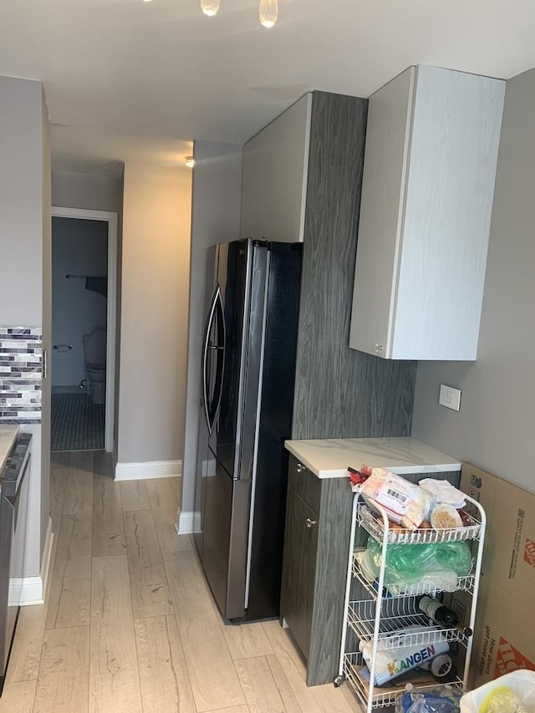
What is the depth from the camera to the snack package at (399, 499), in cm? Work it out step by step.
Edge pixels: (363, 482), (428, 516)
Physical size across the line of sight: about 26.0 cm
Size in pixels = sqrt((428 - 363)^2 + (516 - 482)^2) = 73 px
Focal length: about 550 px
Depth = focal length * physical size / size in pixels = 550 * 26.0 / 73 = 195.9 cm
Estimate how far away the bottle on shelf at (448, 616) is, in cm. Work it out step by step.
Edge pixels: (418, 599), (471, 635)
Physical size across the line of sight: about 25.1 cm
Size in pixels = sqrt((471 - 418)^2 + (635 - 599)^2) = 64 px
Depth = focal length * physical size / size in pixels = 550 * 25.1 / 64 = 215.7 cm
